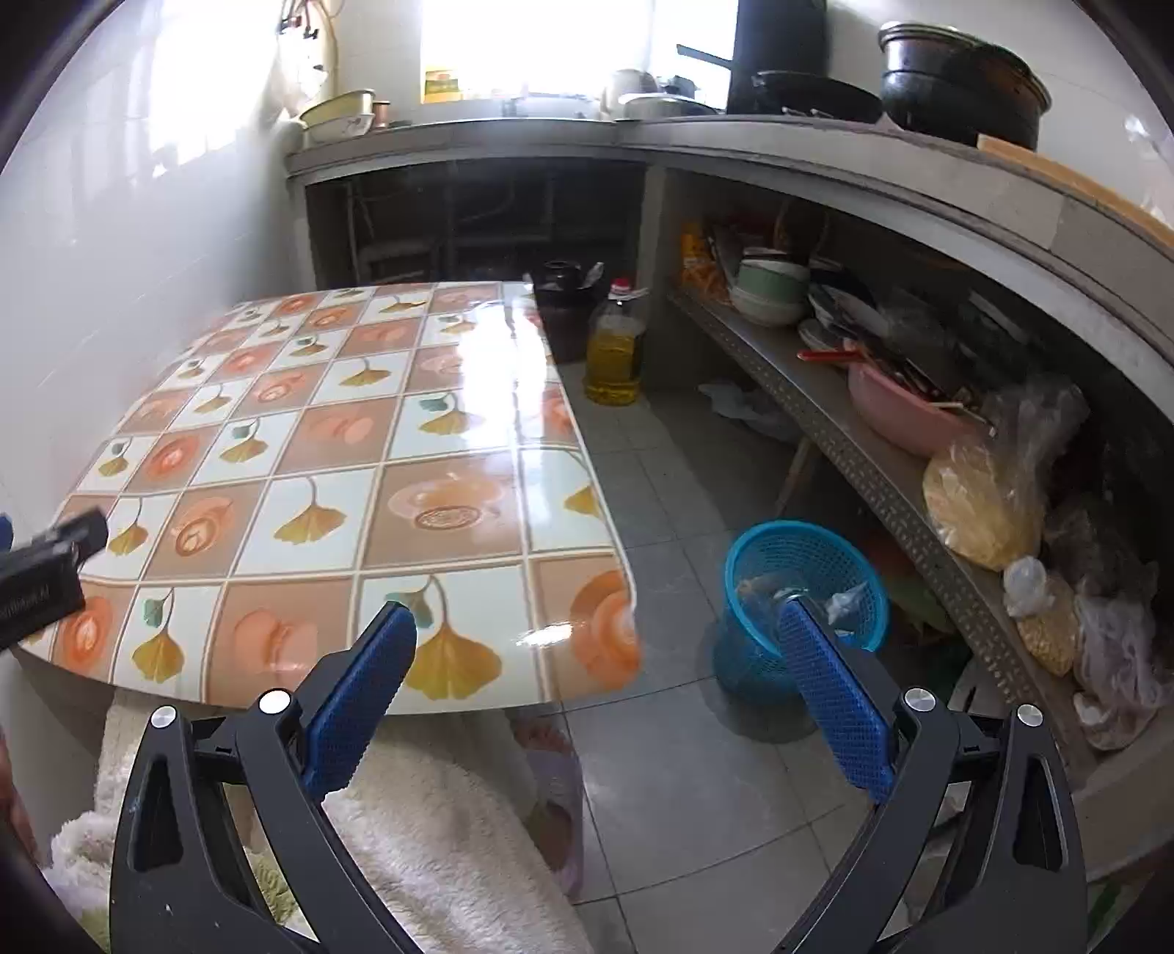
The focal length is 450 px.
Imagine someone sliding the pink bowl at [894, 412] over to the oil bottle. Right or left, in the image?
Left

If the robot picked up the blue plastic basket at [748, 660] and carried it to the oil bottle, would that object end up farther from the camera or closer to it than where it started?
Farther

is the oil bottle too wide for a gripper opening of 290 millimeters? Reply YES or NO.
NO

